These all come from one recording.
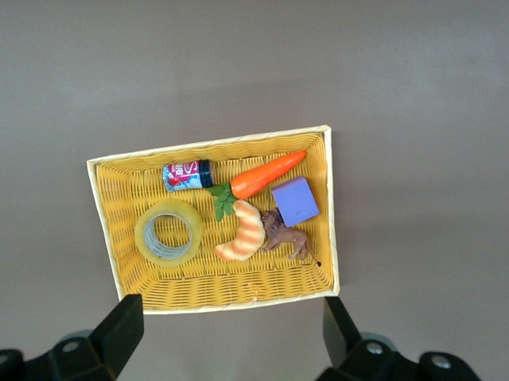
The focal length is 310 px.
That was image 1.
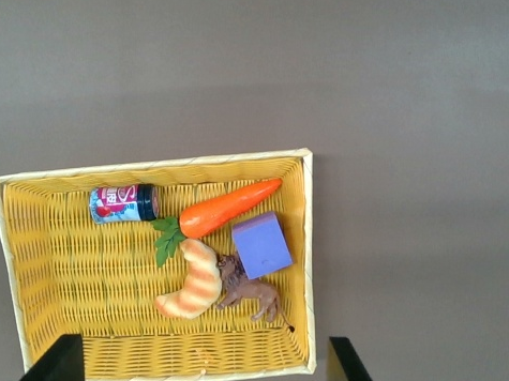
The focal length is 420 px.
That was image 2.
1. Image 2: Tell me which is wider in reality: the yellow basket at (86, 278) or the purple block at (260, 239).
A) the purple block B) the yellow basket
B) the yellow basket
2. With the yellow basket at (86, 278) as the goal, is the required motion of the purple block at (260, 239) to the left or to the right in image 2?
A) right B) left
B) left
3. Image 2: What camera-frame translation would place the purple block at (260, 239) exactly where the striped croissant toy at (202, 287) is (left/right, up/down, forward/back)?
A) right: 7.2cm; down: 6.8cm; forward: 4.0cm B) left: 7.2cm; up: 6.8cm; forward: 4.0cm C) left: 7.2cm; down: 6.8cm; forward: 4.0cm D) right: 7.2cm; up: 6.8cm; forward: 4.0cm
C) left: 7.2cm; down: 6.8cm; forward: 4.0cm
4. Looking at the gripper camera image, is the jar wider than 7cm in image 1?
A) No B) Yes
A) No
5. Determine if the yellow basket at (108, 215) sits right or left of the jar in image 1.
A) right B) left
B) left
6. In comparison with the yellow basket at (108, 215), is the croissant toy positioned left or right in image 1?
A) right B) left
A) right
